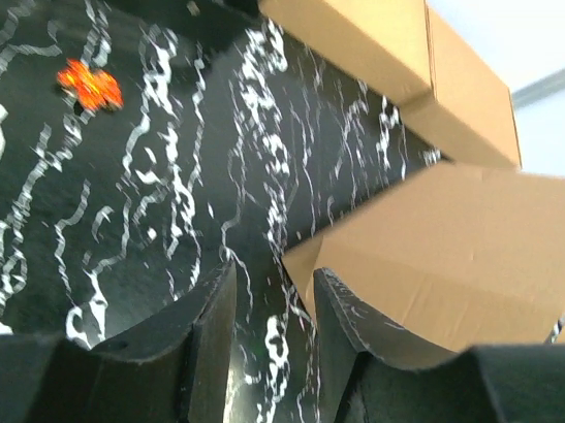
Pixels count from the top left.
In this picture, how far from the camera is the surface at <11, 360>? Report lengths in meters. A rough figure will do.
0.04
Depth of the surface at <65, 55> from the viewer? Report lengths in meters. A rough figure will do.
0.32
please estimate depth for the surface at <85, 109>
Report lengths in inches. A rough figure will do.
12
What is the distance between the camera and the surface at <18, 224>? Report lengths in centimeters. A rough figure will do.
27
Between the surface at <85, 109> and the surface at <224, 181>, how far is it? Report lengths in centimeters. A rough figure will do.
13
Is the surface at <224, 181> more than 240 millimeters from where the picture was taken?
yes
